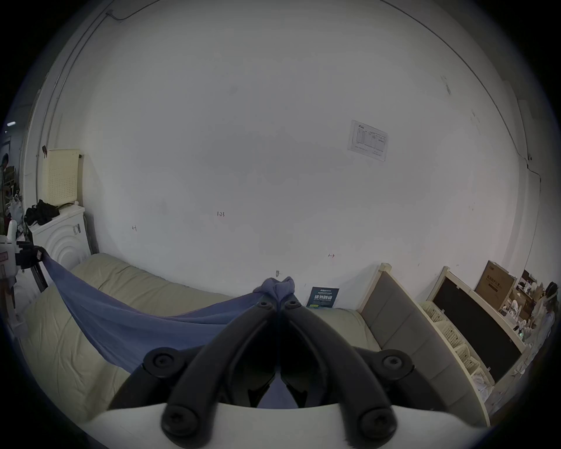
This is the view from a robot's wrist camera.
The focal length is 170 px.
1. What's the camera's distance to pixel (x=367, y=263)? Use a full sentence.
Pixel (x=367, y=263) has a depth from the camera of 0.889 meters.
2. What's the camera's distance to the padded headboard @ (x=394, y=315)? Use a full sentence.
The padded headboard @ (x=394, y=315) has a depth from the camera of 0.596 meters.
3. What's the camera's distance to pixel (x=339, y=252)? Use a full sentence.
Pixel (x=339, y=252) has a depth from the camera of 0.867 meters.
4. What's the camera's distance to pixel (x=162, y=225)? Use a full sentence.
Pixel (x=162, y=225) has a depth from the camera of 0.810 meters.
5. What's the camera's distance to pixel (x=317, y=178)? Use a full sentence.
Pixel (x=317, y=178) has a depth from the camera of 0.760 meters.
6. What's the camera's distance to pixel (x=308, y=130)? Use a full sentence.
Pixel (x=308, y=130) has a depth from the camera of 0.695 meters.
